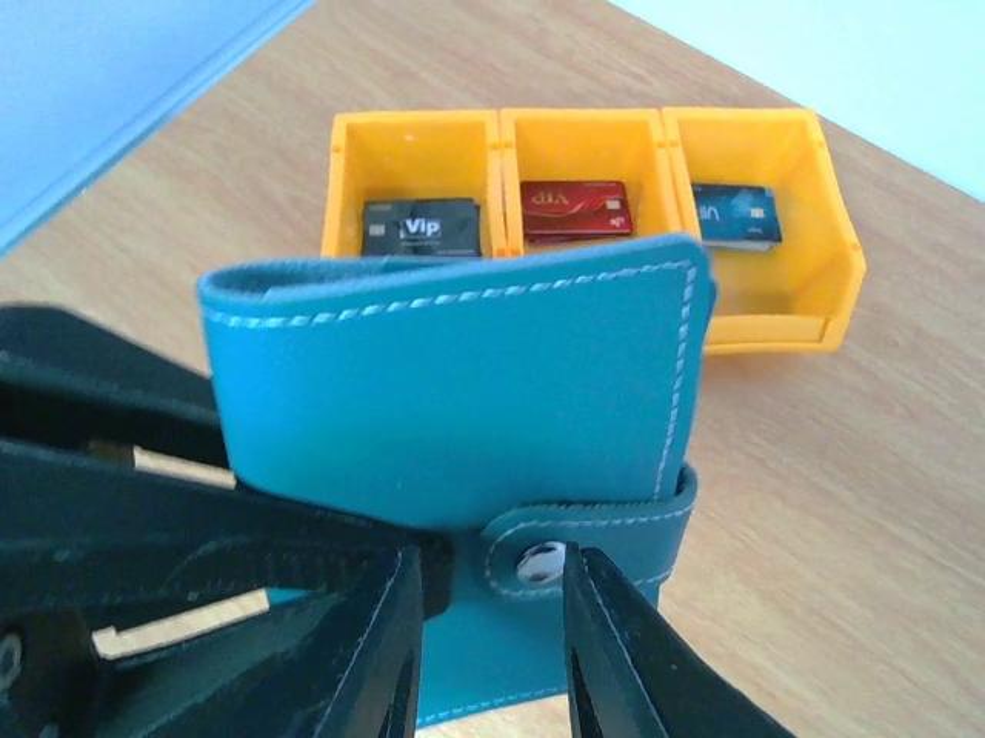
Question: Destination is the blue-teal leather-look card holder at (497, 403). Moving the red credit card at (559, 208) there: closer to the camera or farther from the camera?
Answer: Closer.

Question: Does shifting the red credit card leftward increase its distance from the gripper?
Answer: Nope.

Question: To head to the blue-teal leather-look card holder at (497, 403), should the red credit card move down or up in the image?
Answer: Down.

